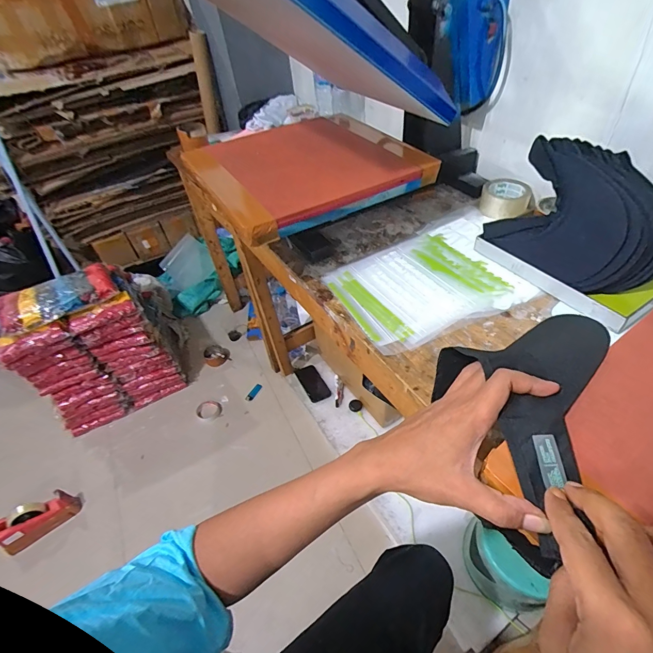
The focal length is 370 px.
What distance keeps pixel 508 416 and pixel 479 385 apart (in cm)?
3.7

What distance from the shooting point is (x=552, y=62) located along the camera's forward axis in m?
0.686

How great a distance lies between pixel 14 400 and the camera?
1210 mm

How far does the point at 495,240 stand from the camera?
70.1 cm

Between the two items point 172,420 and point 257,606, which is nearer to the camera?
point 257,606

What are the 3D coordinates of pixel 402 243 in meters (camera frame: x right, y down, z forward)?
(0.163, -0.167, 0.789)

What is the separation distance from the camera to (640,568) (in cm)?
17.4

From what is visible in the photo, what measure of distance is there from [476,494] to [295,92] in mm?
1602

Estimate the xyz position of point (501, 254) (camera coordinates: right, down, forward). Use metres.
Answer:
(0.329, -0.130, 0.687)

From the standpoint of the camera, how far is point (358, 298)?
65.8 cm

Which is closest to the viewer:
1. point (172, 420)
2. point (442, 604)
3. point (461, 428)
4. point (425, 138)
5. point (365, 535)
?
point (461, 428)

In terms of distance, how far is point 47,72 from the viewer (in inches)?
55.54

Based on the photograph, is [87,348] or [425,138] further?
[87,348]

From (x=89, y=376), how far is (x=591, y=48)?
1478 millimetres

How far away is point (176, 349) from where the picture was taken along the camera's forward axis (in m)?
1.531

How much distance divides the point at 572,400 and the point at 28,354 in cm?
132.4

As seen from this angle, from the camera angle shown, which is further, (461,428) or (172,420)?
(172,420)

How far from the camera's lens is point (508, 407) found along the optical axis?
313 millimetres

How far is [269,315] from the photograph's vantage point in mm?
1272

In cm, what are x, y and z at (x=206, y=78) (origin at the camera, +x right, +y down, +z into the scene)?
(-43.6, -91.1, 154.1)

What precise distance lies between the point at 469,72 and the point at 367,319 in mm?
551

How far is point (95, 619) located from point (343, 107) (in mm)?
1311

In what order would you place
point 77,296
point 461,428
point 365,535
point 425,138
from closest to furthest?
point 461,428 < point 425,138 < point 365,535 < point 77,296
